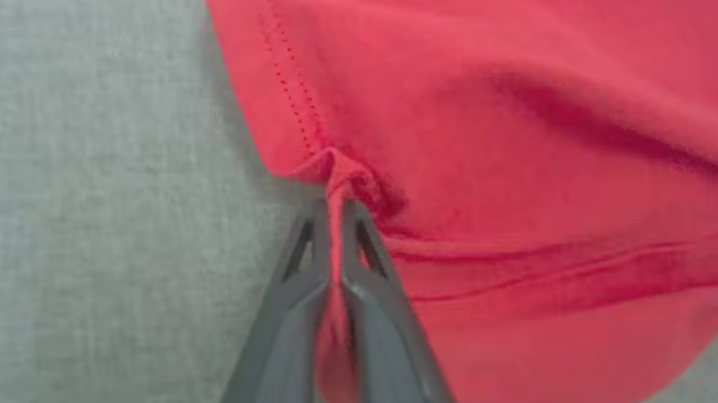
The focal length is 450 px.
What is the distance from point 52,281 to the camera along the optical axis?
0.316 feet

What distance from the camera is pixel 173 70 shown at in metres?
0.129

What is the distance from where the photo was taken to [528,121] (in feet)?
0.409

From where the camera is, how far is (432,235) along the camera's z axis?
119 mm

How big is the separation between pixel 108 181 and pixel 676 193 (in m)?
0.153

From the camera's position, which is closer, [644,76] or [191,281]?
[191,281]

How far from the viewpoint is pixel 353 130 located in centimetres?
12.1

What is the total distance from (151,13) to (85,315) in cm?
9.7

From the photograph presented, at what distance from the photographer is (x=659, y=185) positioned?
127 millimetres

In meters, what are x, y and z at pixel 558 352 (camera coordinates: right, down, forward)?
(0.050, 0.038, 0.115)

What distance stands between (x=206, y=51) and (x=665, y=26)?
14.7cm

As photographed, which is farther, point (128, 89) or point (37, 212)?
point (128, 89)

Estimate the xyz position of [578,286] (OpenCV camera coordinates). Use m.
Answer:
(0.061, 0.024, 0.129)

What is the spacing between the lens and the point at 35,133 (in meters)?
0.108

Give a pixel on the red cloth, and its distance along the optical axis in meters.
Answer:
(553, 127), 0.126 meters

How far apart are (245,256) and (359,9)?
0.253 feet

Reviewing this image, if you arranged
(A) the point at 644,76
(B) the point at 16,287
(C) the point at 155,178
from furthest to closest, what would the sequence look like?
(A) the point at 644,76 → (C) the point at 155,178 → (B) the point at 16,287

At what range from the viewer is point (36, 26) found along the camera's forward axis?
0.122m
